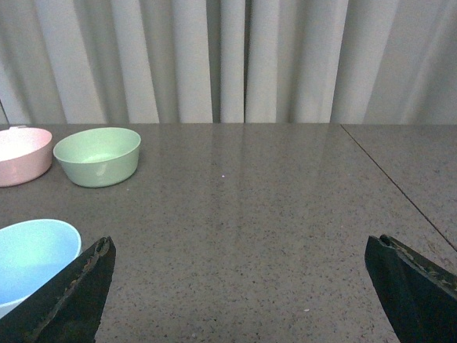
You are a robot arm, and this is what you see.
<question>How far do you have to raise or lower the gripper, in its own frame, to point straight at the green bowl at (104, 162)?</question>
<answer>Go 11.4cm down.</answer>
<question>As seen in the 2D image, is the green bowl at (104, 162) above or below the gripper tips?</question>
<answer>The green bowl at (104, 162) appears above the gripper tips in the 2D image.</answer>
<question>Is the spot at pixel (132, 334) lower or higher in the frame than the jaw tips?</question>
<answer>The spot at pixel (132, 334) is lower in the frame.</answer>
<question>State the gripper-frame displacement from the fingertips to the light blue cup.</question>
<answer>15.9cm to the left, 10.7cm down and 9.0cm forward.</answer>
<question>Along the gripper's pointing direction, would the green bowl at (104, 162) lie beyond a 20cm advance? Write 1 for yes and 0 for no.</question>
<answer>1</answer>
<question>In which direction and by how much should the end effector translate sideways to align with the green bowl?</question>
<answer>Roughly 13.7cm to the left for the green bowl.</answer>
